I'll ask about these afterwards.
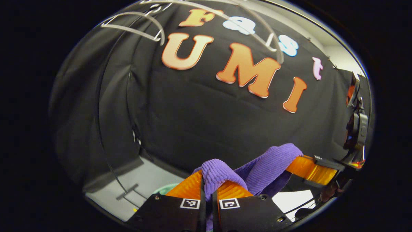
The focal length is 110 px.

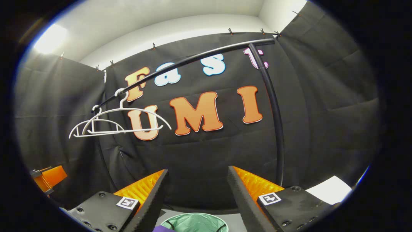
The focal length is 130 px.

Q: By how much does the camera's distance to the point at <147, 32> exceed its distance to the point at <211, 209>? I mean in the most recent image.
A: 702 mm
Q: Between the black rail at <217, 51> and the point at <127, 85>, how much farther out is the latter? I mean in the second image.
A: 771 mm
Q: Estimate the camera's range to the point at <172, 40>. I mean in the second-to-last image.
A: 561 mm
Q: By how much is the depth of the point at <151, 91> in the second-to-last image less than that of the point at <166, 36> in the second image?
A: 798 mm
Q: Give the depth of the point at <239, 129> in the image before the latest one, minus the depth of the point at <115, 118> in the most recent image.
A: -347 mm
